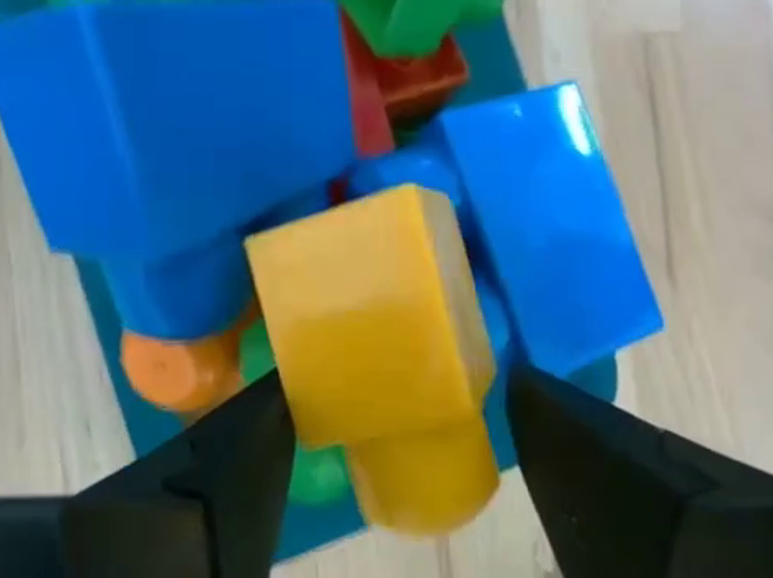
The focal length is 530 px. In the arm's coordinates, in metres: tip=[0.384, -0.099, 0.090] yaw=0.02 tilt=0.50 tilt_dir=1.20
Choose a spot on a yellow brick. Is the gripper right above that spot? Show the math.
Yellow brick: pixel (370, 343)
Where the gripper would land: (397, 381)
Gap right in the picture ≈ -0.013 m
Gap up in the picture ≈ 0.008 m
Picture right, in the arm's axes = (cos(yaw), sin(yaw)) = (cos(0.02), sin(0.02)) = (1.000, 0.020)
Picture up, in the arm's axes = (-sin(yaw), cos(yaw)) = (-0.020, 1.000)
Move = gap right × picture right + gap up × picture up = -0.013 × (1.000, 0.020) + 0.008 × (-0.020, 1.000) = (-0.013, 0.008) m
Target = tip + move = (0.384, -0.099) + (-0.013, 0.008) = (0.371, -0.091) m
Distance to move = √((-0.013)² + 0.008²) = 0.015 m
Lined up (within 0.02 m)? 0.015 < 0.02, so yes
